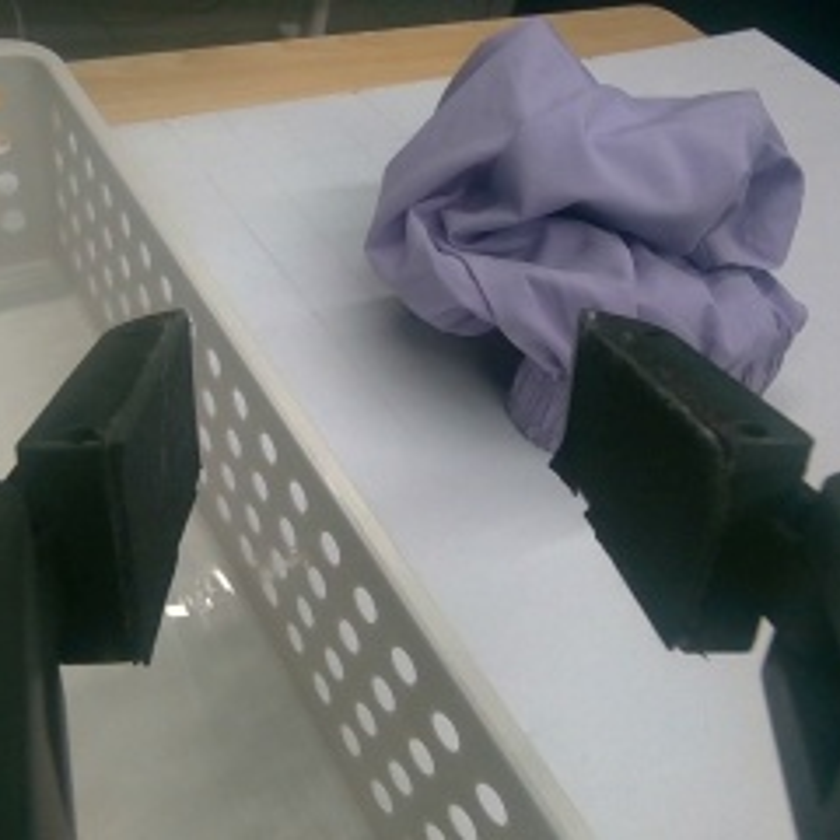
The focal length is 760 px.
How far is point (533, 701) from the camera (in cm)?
22.5
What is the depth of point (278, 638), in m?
0.214
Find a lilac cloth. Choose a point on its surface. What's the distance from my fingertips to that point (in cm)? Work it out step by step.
Where the fingertips would meet: pixel (377, 387), depth ~ 10.8 cm
Lilac cloth: pixel (575, 197), depth ~ 25.1 cm
Forward = object depth - fingertip depth = 25.1 - 10.8 = 14.3 cm
Right of the fingertips ~ 7.2 cm
Down from the fingertips ~ -6.9 cm
Total distance = sqrt(forward**2 + right**2 + down**2) = sqrt(14.3**2 + 7.2**2 + (-6.9)**2) = 17.4 cm
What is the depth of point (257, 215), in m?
0.352
